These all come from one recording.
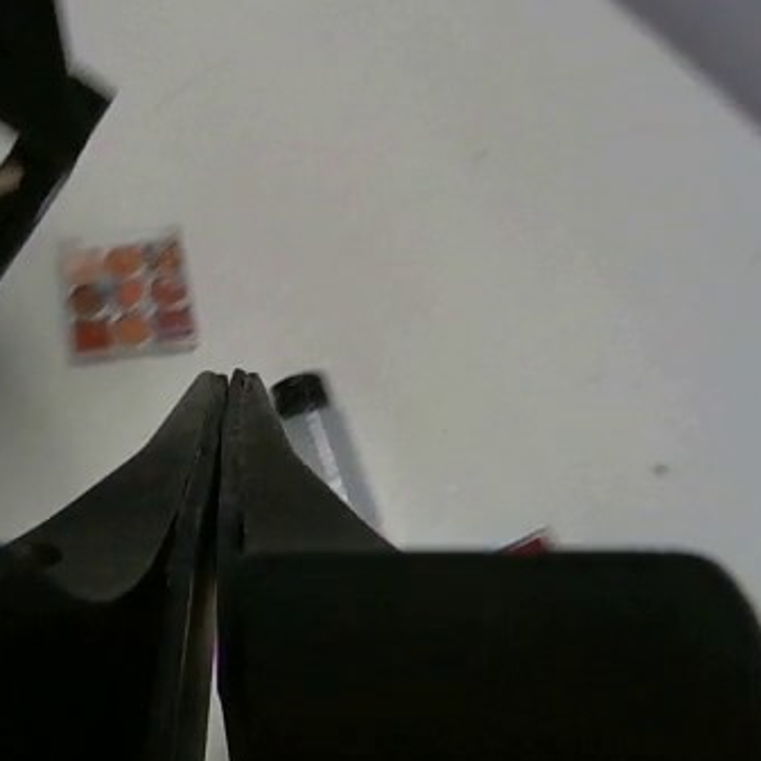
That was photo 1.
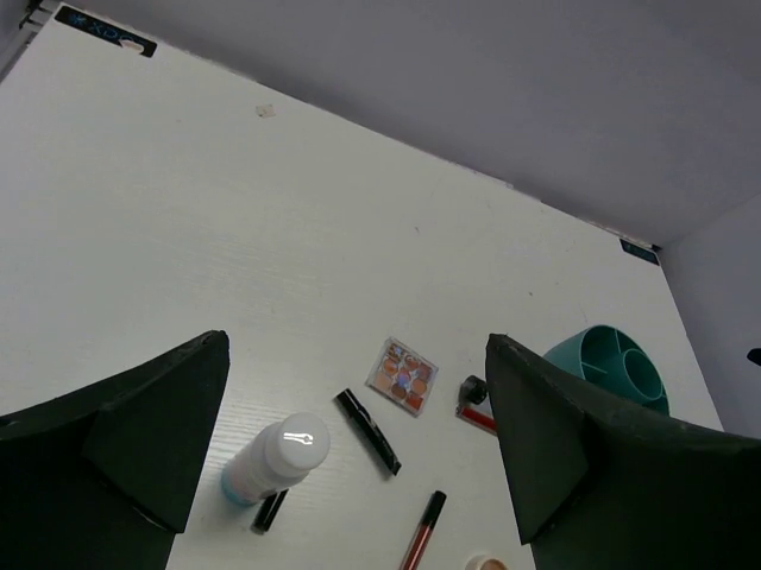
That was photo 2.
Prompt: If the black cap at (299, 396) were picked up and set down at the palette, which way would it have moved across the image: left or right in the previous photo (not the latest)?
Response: left

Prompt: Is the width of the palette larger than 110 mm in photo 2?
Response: no

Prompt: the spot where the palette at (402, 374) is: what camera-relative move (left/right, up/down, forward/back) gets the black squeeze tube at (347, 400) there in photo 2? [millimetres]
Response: right by 59 / up by 17 / forward by 56

